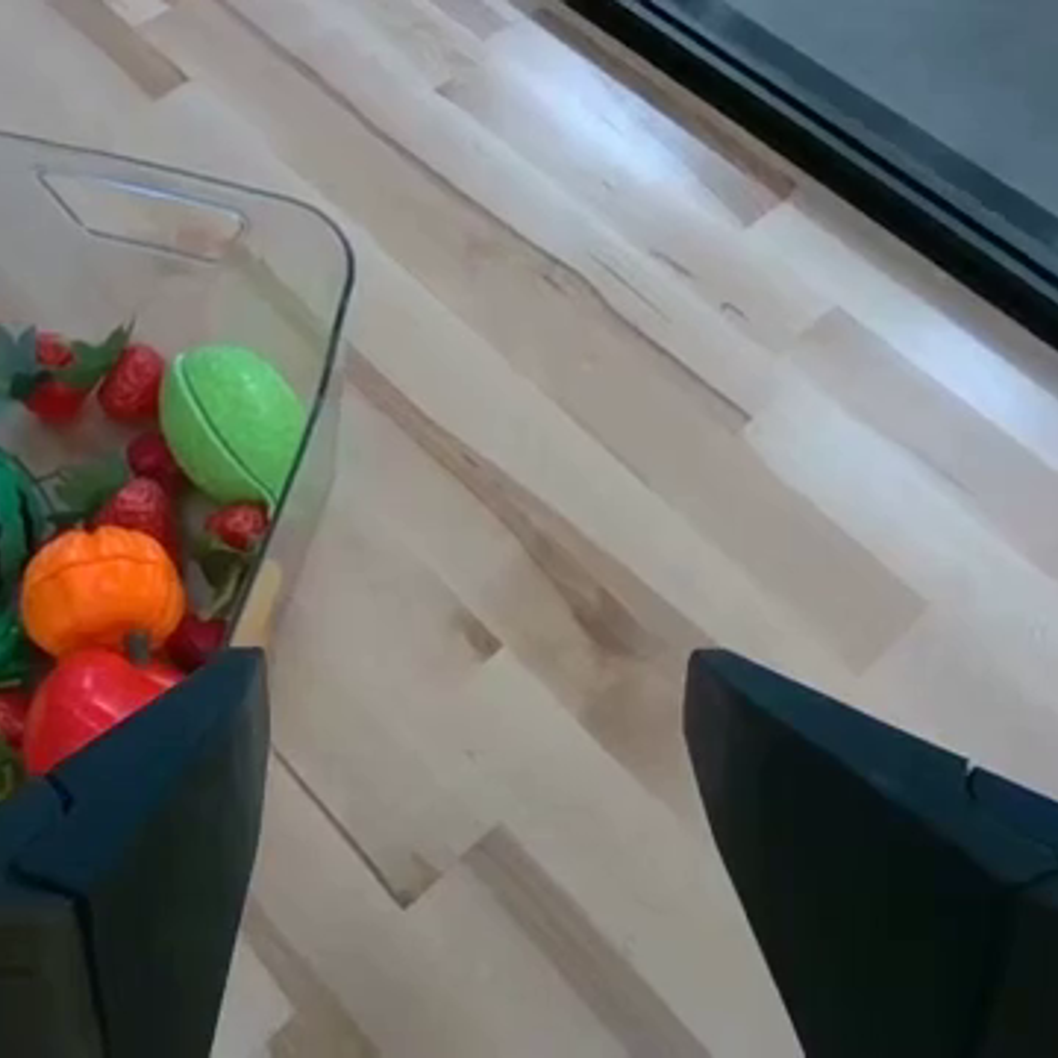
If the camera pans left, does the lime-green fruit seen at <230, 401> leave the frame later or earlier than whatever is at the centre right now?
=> later
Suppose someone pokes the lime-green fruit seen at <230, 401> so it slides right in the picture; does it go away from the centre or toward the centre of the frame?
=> toward the centre
